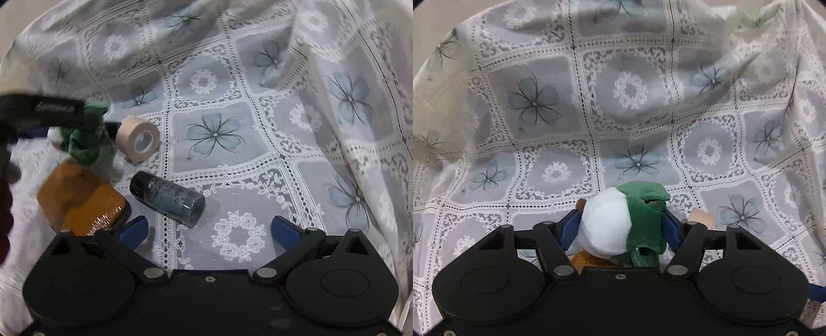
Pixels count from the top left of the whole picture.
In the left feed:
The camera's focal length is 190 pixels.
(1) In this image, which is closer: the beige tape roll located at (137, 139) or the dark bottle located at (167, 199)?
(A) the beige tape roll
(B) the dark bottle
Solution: (B)
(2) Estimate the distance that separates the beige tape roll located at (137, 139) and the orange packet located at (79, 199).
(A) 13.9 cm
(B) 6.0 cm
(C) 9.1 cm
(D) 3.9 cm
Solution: (C)
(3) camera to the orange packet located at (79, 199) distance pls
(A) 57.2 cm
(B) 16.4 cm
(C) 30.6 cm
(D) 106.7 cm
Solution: (B)
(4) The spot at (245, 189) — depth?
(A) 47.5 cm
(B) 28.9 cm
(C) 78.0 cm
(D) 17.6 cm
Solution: (D)
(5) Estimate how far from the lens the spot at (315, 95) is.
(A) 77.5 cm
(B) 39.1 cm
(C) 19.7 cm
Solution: (C)
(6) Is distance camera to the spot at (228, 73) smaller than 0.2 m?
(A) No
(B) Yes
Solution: (A)
